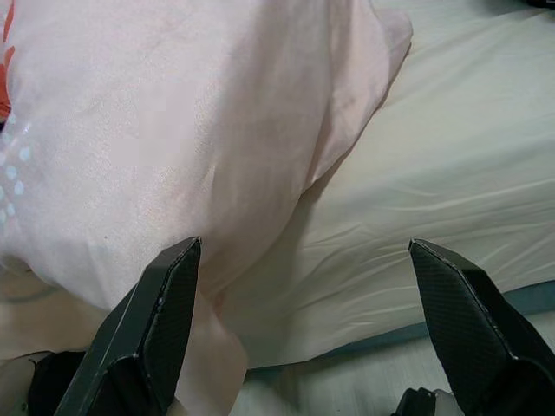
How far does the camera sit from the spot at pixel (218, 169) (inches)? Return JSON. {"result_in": 5.6}
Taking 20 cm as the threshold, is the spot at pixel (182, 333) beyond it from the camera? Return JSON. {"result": false}
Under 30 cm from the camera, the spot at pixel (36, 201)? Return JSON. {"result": true}
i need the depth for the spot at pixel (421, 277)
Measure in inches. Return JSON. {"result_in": 4.2}
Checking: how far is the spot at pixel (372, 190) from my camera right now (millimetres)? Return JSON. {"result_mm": 258}
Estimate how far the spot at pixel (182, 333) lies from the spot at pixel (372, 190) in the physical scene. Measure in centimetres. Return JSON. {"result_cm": 19.9}
